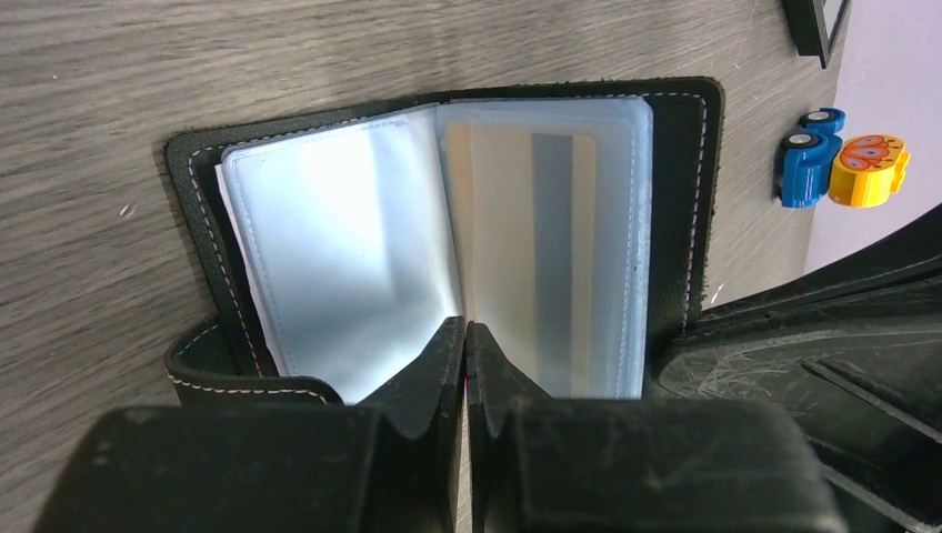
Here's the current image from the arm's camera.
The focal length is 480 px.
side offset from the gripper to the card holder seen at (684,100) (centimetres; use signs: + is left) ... -4.8
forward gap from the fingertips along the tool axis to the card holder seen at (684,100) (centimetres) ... 0.9
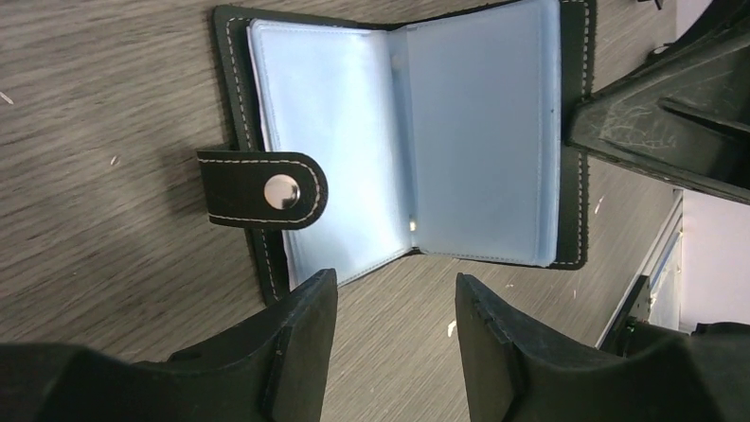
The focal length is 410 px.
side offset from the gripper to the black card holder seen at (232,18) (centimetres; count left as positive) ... 5.1
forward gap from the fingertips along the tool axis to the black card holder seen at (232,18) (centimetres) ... 5.3
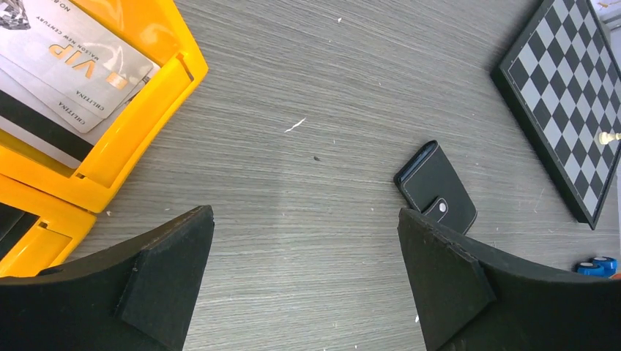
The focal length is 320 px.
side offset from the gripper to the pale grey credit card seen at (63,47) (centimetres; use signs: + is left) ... 15.4
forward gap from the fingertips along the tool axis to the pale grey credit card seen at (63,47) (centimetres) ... 11.0
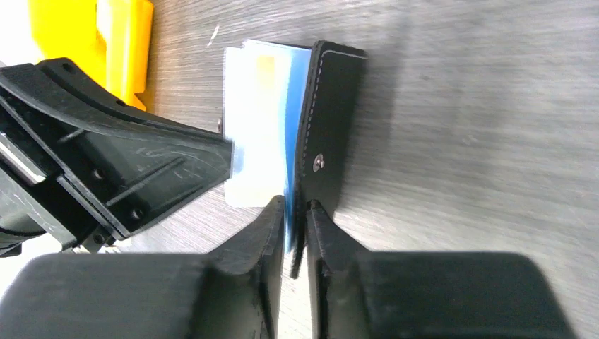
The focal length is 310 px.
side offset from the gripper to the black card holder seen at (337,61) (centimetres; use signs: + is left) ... -2.0
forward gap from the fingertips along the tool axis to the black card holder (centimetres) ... 4.5
